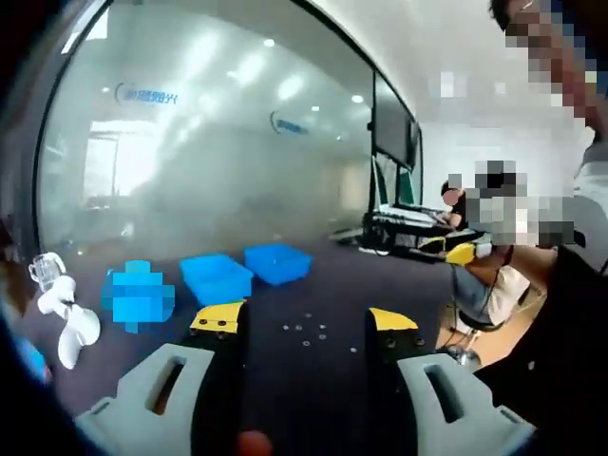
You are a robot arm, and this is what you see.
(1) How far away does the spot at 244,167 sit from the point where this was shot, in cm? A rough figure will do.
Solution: 73 centimetres
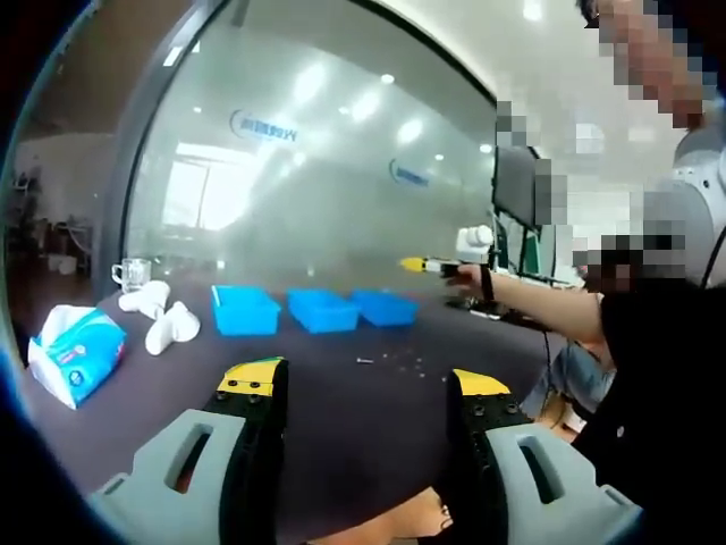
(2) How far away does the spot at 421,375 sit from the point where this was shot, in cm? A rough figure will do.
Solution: 34 centimetres
